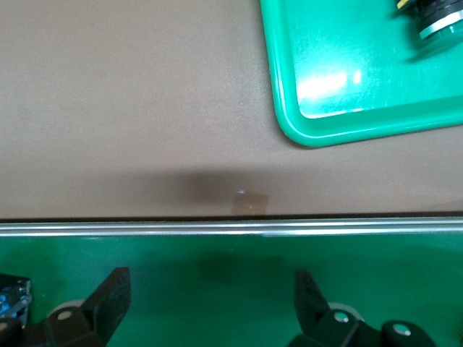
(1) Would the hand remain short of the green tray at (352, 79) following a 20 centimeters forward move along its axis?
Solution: No.
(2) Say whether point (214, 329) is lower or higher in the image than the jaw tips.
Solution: Lower.
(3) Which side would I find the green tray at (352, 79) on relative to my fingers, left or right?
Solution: Right.
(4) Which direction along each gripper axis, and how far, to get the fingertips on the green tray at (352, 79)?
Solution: Right: 10.8 centimeters, up: 12.8 centimeters and forward: 7.5 centimeters.
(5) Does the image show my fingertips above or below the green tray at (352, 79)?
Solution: Below.
